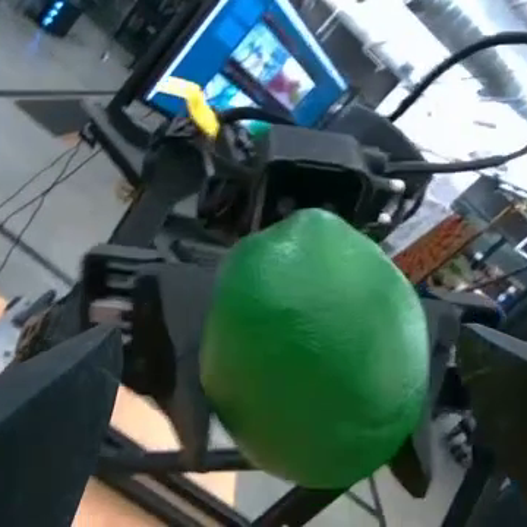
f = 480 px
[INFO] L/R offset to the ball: right by 1 centimetre
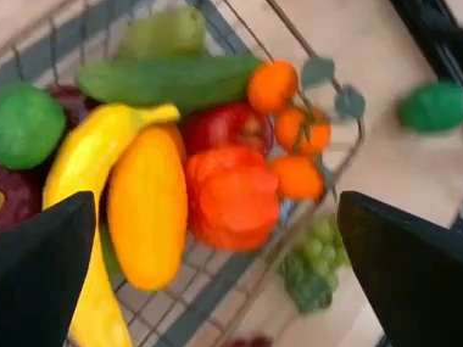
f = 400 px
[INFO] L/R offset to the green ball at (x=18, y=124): left by 10 centimetres
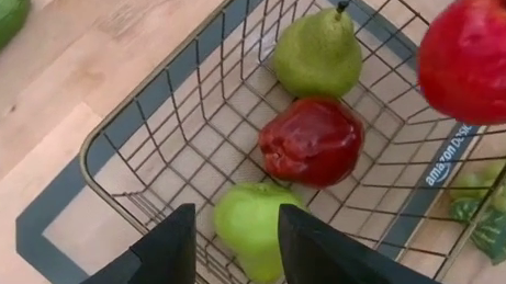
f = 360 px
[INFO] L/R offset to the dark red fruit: right by 7 centimetres
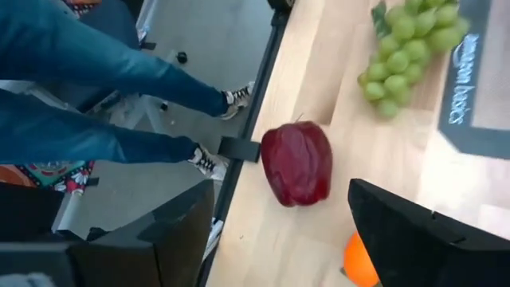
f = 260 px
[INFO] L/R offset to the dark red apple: right by 3 centimetres
